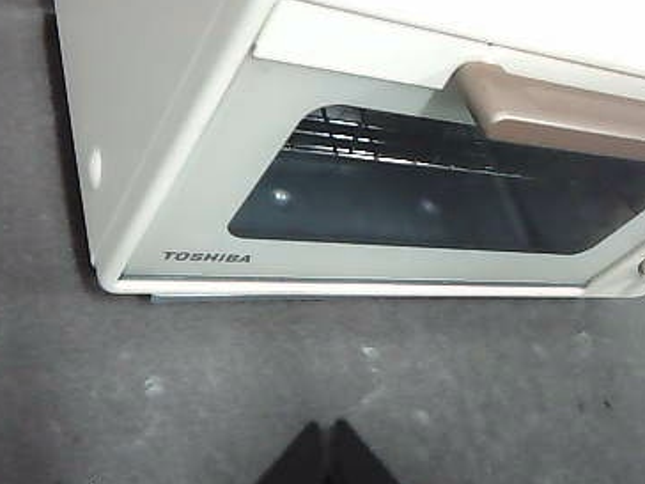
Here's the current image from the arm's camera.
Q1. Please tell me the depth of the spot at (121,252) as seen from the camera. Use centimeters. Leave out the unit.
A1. 33.3

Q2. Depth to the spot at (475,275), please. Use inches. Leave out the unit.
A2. 17.4

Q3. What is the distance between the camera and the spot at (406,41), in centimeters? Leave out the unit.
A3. 25.7

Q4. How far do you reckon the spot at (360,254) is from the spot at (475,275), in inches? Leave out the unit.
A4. 3.5

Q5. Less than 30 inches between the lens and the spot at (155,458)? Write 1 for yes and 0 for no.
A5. 1

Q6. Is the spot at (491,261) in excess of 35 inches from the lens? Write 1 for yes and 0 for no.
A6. 0

